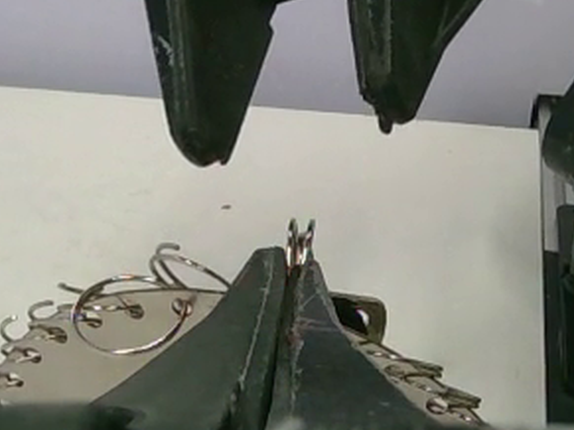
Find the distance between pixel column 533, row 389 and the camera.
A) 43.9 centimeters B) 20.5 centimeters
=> A) 43.9 centimeters
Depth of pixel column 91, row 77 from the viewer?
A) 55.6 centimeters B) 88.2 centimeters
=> B) 88.2 centimeters
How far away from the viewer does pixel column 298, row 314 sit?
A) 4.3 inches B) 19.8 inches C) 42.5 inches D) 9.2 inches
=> A) 4.3 inches
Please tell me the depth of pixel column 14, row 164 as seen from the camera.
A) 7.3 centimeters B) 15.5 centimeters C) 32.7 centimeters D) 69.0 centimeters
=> D) 69.0 centimeters
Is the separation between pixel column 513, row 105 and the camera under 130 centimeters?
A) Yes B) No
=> A) Yes
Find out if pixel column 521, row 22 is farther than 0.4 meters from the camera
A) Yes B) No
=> A) Yes
